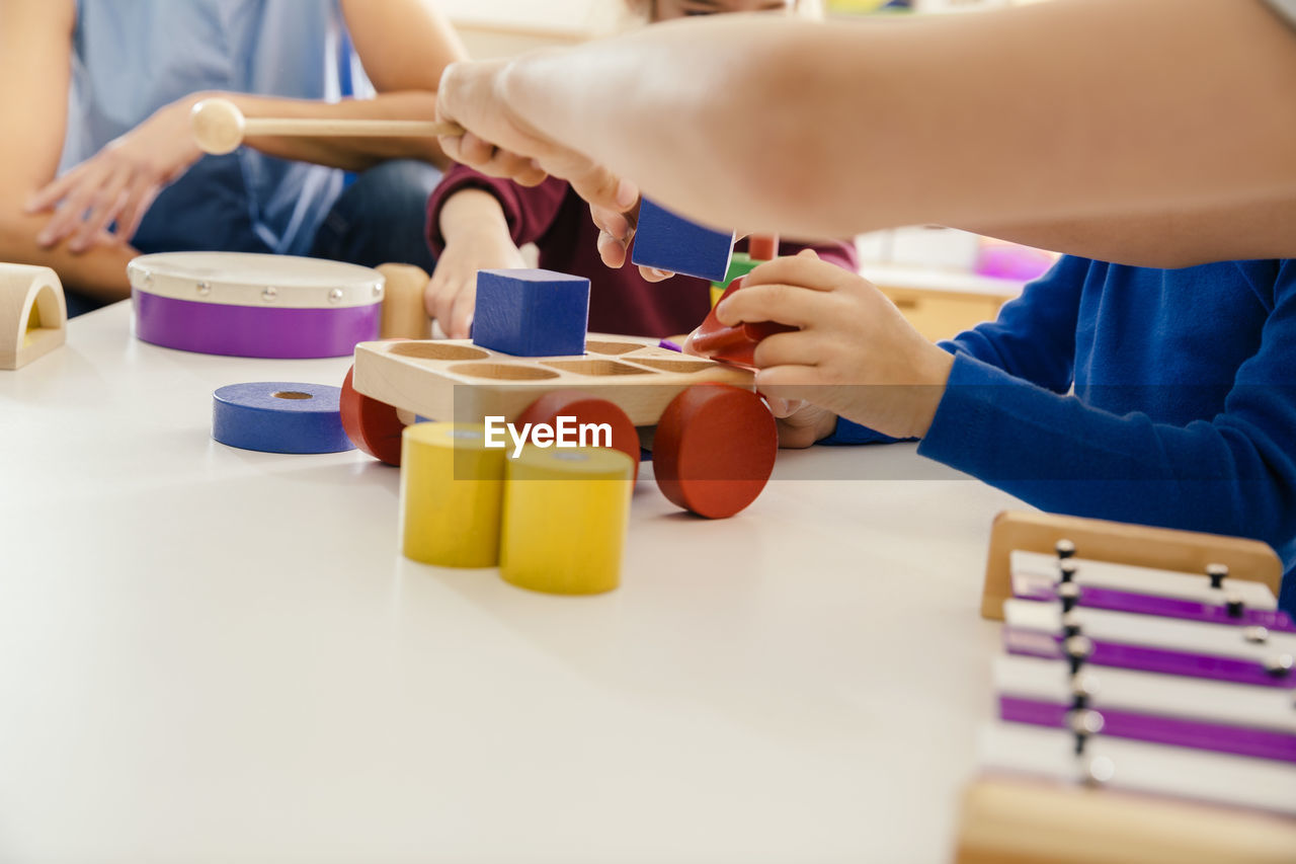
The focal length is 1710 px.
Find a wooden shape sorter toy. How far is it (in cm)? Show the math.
Location: (583, 375)
Opposite edges: (357, 364), (774, 429)
Apparent size = √((774 − 357)² + (429 − 364)²) = 422 px
Physical size ≈ 22.9 cm
Depth = focal length × physical size / apparent size = 1710 × 22.9 / 422 = 92.8 cm
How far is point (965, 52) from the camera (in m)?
0.685
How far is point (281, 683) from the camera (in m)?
0.715
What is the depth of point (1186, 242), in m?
0.993
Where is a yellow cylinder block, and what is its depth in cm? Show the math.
Location: (565, 519)
Opposite edges: (546, 592), (584, 448)
Apparent size = √((584 − 546)² + (592 − 448)²) = 149 px
Physical size ≈ 7.1 cm
Depth = focal length × physical size / apparent size = 1710 × 7.1 / 149 = 81.5 cm
